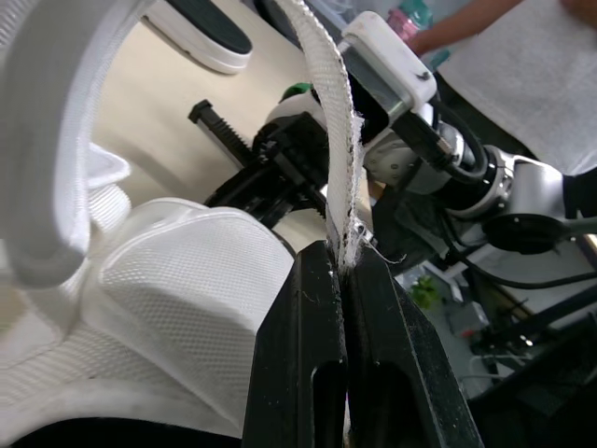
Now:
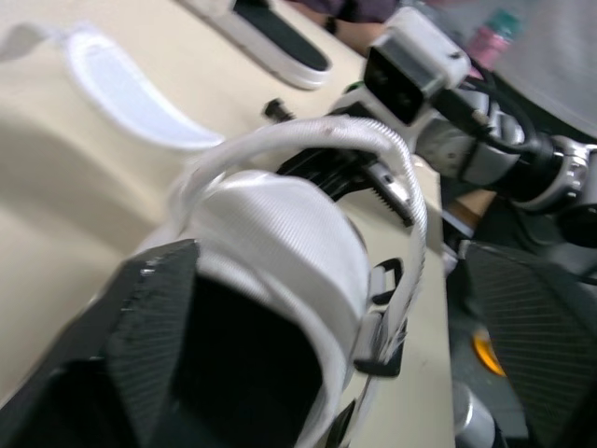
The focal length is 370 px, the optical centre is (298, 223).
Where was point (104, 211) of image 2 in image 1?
out of view
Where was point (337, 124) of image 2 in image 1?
moved
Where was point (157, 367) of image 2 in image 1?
on the gripper
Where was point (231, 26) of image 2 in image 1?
out of view
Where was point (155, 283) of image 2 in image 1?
on the gripper
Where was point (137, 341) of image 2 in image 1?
on the gripper
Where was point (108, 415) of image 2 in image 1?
on the gripper
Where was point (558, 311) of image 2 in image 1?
on the gripper
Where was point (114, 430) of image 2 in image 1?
on the gripper
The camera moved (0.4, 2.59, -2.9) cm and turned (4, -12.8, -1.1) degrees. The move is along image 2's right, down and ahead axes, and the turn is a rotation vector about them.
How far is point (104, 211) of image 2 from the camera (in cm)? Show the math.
Match in image 1: out of view, so can't triangulate
Depth by eye ≈ 17.0 cm
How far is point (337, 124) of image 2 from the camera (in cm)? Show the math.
Match in image 1: it moved, so can't triangulate
Depth by eye ≈ 10.9 cm
